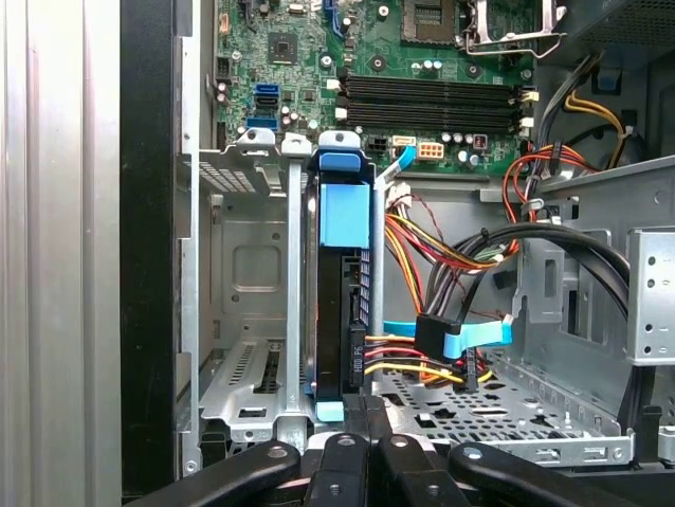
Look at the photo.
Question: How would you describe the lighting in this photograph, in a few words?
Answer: Bright, with clear visibility

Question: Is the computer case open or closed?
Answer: Open, with its interior exposed

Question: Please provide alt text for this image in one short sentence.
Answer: A robotic gripper is positioned before the interior of a desktop computer containing a green circuit board and colourful cables.

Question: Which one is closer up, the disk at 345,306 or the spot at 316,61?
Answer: The disk at 345,306

